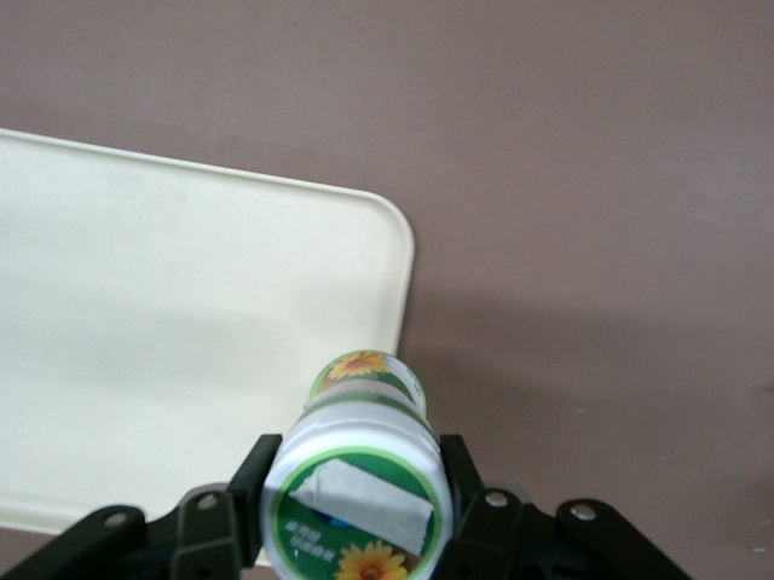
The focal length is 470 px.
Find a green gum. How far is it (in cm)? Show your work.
Location: (359, 467)
Edge pixels: (271, 465), (443, 465)
Span in the image = 443 - 271 = 172 px
True span ≈ 4.6 cm
Depth = focal length × true span / span in the image = 470 × 4.6 / 172 = 12.6 cm
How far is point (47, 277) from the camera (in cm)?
30.5
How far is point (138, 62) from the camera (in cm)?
28.4
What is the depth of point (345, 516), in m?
0.122
